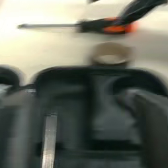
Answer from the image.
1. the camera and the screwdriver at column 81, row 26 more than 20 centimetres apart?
yes
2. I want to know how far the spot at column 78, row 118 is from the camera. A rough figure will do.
about 24 centimetres
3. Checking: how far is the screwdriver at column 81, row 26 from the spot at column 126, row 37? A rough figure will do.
about 7 centimetres
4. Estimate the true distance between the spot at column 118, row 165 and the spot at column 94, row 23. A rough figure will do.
about 25 centimetres
